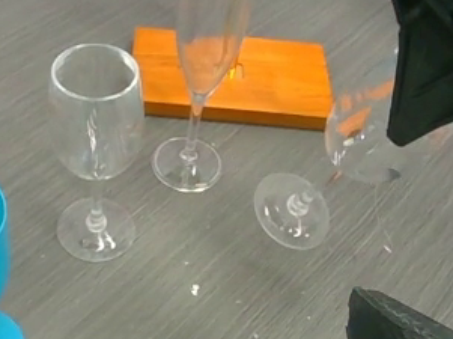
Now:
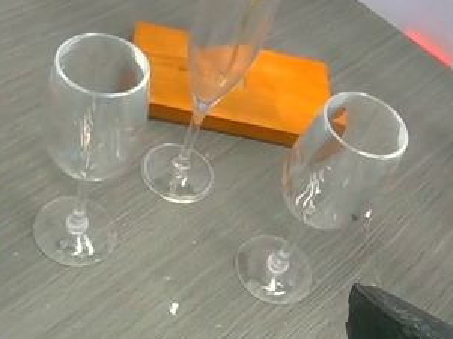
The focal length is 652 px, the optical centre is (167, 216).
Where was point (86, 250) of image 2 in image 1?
[108, 246]
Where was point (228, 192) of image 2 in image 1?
[235, 176]
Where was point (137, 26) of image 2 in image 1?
[136, 31]
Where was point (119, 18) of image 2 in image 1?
[119, 26]
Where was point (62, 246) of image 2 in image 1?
[85, 244]
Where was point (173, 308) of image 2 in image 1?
[195, 289]
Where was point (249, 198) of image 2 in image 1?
[257, 179]
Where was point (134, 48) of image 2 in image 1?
[123, 53]
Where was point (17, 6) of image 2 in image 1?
[21, 29]
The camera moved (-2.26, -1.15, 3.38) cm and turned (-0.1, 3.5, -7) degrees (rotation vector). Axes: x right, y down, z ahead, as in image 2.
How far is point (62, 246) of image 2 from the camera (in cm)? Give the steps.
Same point in image 1: (85, 244)
Lens distortion: small
With the camera's turn undone = (85, 244) rotated by (0.1, -3.5, 7) degrees = (42, 230)
Disparity in x = 42 - 62 = -20 px
Pixels from centre = 42 - 167 = -125 px
Depth = (focal length · move right - pixels from centre · move ahead) / disparity = (652 · (-2.26) - (-125) · 3.38) / (-20) = (-1473.52 - (-422.5)) / (-20) = -1051.02 / (-20) = 52.6 cm
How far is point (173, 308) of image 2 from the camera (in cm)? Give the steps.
Same point in image 1: (195, 289)
Lens distortion: small
With the camera's turn undone = (195, 289) rotated by (0.1, -3.5, 7) degrees = (146, 288)
Disparity in x = 146 - 173 = -27 px
Pixels from centre = 146 - 167 = -21 px
Depth = (focal length · move right - pixels from centre · move ahead) / disparity = (652 · (-2.26) - (-21) · 3.38) / (-27) = (-1473.52 - (-70.98)) / (-27) = -1402.54 / (-27) = 51.9 cm
